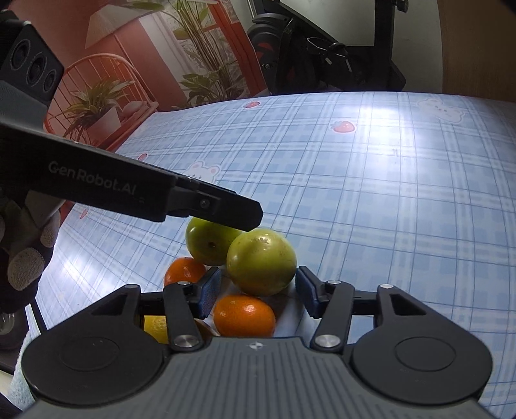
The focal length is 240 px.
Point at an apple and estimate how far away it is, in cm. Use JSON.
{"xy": [260, 262], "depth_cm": 13.7}
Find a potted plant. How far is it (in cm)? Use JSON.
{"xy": [94, 115], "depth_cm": 67.0}
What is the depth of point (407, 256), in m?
0.139
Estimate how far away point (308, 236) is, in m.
0.180
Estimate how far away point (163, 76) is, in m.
0.760
